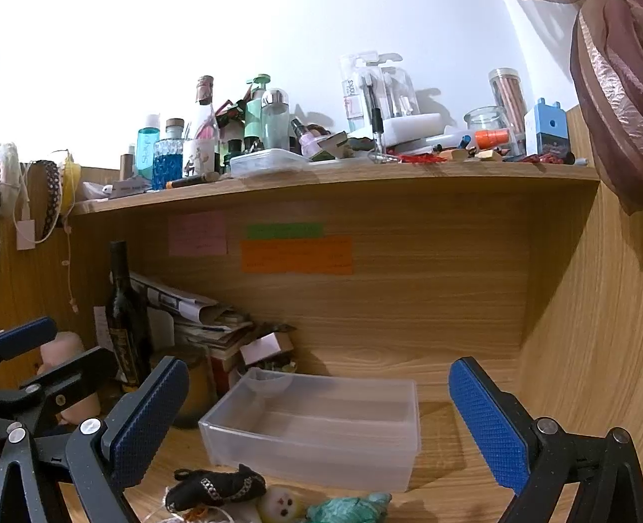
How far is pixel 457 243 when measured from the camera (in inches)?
18.44

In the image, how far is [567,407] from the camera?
263mm

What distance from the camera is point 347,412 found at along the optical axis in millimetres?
426

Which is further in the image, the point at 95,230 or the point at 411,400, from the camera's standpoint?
the point at 95,230

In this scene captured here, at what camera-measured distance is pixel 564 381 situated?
284 mm

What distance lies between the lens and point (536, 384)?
364 mm

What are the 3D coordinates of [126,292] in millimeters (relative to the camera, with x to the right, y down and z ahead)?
(-291, 44, 393)

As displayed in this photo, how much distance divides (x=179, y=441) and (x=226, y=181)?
0.364 meters

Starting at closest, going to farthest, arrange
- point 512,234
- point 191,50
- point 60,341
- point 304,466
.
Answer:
1. point 304,466
2. point 60,341
3. point 512,234
4. point 191,50

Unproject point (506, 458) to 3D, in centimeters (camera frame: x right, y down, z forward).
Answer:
(5.1, 5.3, 6.0)

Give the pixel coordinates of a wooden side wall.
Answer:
(627, 368)

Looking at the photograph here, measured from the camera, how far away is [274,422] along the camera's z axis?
422 millimetres

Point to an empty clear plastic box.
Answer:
[322, 428]

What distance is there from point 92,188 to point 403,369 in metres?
0.624

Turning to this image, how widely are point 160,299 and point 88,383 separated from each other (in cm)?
40.0

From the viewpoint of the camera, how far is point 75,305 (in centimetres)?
40.8

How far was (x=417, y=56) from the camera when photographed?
0.451 meters

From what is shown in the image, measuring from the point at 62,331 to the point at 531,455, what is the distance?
1.896 ft

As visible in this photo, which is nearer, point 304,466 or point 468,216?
point 304,466
